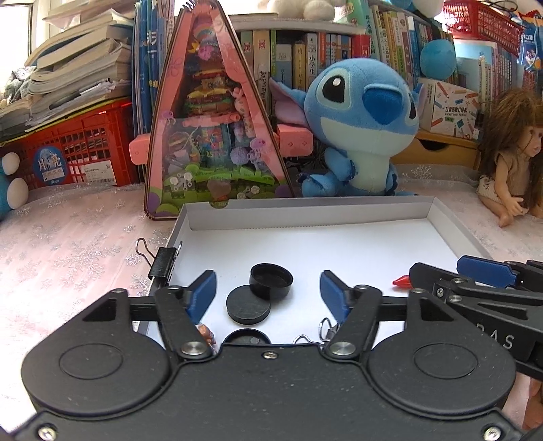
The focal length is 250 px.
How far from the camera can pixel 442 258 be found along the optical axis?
224 mm

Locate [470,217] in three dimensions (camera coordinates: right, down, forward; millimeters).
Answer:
(298, 5, 290)

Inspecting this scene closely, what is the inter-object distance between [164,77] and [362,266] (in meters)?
0.262

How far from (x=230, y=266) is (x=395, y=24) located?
46.9 cm

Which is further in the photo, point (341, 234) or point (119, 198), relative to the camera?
point (119, 198)

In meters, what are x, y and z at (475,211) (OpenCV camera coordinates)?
(0.325, -0.003, 0.303)

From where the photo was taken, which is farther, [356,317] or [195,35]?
[195,35]

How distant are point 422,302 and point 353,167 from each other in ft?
0.701

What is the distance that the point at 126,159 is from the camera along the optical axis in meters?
0.334

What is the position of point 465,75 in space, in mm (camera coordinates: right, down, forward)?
(392, -279, 335)

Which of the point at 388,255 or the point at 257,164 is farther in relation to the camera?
the point at 257,164

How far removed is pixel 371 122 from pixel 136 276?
0.279 m

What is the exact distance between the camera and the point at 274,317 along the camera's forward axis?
0.586ft

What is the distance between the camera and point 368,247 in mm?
243

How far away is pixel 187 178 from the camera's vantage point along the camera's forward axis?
273 millimetres

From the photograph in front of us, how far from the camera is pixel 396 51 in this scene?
0.340m

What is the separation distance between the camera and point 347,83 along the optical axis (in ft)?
0.765

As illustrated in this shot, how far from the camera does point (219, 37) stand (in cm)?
19.0

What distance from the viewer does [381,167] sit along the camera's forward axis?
10.85 inches

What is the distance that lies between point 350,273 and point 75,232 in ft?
1.067

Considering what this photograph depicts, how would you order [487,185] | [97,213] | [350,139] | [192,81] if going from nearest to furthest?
1. [192,81]
2. [350,139]
3. [97,213]
4. [487,185]

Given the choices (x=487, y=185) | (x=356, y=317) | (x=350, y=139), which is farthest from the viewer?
(x=487, y=185)
